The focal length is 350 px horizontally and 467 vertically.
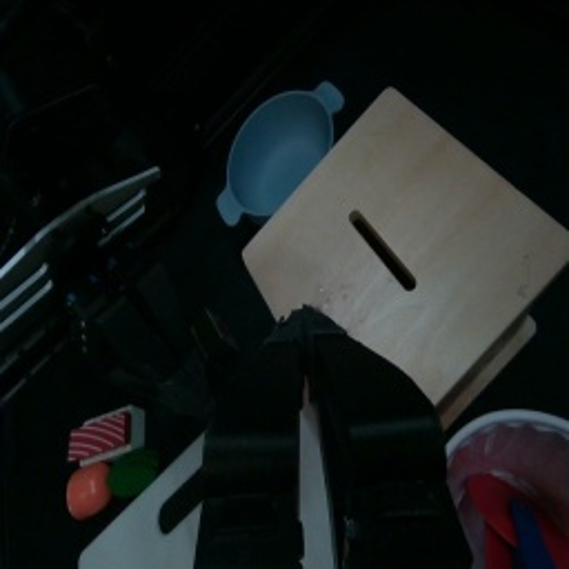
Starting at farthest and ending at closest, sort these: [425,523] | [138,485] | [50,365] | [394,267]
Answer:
[50,365], [138,485], [394,267], [425,523]

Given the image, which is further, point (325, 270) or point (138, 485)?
point (138, 485)

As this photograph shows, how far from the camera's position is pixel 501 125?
333mm

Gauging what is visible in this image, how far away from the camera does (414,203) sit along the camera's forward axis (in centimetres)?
22.9

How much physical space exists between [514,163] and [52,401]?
22.87 inches

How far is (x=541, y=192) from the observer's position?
295mm

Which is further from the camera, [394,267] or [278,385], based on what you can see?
[394,267]

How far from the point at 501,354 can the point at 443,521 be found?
0.752 feet

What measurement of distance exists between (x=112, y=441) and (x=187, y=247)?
0.639 feet

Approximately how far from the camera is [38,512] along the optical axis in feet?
1.338

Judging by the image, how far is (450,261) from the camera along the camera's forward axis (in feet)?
0.677

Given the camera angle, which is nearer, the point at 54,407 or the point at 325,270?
the point at 325,270

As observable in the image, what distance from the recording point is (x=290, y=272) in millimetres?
254

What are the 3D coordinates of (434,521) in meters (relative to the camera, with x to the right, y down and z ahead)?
(0.029, 0.034, 0.067)

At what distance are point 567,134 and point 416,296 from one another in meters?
0.219

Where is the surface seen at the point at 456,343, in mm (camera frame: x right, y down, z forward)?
(94, 24, 190)

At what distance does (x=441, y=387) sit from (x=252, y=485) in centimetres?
14.7

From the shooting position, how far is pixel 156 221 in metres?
0.474

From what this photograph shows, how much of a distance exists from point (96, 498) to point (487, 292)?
0.381m

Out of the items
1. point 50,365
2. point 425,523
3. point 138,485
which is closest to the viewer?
point 425,523

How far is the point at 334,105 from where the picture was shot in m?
0.434

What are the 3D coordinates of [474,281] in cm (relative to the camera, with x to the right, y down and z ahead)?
(10.8, -0.2, 19.6)

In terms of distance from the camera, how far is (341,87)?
0.450 m
